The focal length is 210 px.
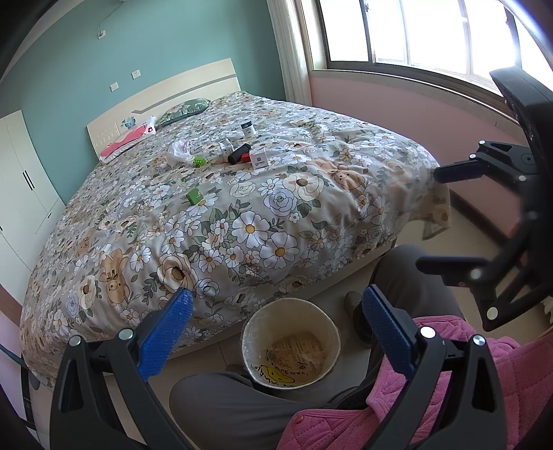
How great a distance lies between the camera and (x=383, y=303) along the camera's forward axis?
91mm

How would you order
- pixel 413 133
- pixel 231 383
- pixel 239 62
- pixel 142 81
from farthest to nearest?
pixel 239 62
pixel 142 81
pixel 413 133
pixel 231 383

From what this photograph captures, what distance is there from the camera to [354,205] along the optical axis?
1.520 ft

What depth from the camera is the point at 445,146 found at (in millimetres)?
928

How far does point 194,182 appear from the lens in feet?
1.93

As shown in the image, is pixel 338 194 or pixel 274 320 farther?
pixel 274 320

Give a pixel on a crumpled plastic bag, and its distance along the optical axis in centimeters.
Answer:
(179, 149), 71.8 centimeters

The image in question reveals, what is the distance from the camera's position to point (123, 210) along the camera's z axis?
1.929 feet

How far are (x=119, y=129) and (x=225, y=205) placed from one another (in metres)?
2.23

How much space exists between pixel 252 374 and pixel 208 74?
251.5 centimetres

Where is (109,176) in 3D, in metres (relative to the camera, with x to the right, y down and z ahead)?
(-1.161, -0.368, 1.067)

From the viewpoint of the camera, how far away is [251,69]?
6.264 ft

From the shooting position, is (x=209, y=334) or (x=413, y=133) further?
(x=413, y=133)

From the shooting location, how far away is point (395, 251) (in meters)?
0.42

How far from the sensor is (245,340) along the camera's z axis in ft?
1.63

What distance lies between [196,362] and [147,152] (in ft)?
4.18

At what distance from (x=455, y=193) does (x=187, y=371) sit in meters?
1.81

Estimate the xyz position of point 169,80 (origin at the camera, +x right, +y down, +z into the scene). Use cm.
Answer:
(-116.4, -158.1, 160.4)
